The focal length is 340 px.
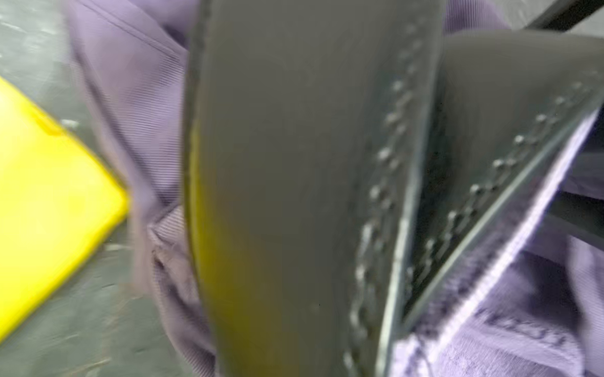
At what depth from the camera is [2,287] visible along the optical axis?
0.612ft

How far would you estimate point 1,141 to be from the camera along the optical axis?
0.206 m

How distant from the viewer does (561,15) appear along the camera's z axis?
0.125 metres

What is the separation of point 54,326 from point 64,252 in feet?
0.121

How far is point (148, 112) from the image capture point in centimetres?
17.4

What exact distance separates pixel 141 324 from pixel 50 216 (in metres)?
0.076

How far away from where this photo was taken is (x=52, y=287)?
190mm

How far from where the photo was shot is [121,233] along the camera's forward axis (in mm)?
203

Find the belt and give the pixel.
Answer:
(301, 172)

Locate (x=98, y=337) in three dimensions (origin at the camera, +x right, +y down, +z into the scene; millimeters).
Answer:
(-110, 76, 187)

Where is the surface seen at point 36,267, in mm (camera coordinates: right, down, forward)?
(-143, 41, 190)

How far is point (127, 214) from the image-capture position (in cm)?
20.3

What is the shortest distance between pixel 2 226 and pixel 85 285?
0.054 m

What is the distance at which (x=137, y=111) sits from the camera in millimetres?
174
